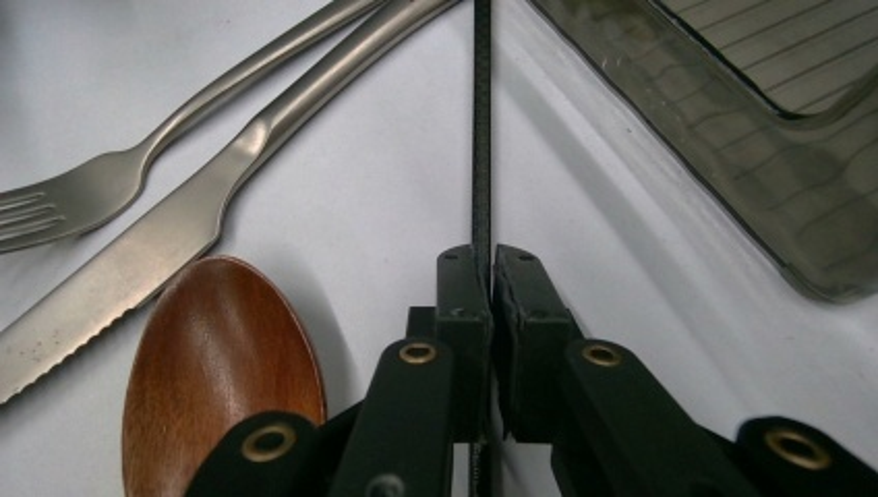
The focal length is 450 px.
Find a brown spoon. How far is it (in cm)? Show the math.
Pixel: (226, 367)
Endpoints: (124, 411), (298, 323)
Size in pixels = √((298 − 124)² + (411 − 323)²) = 195 px
Physical size ≈ 4.0 cm
Depth = focal length × physical size / size in pixels = 450 × 4.0 / 195 = 9.2 cm
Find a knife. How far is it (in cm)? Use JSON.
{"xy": [172, 235], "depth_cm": 11.8}
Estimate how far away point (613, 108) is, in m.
0.138
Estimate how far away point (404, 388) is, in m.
0.061
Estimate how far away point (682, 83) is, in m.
0.115
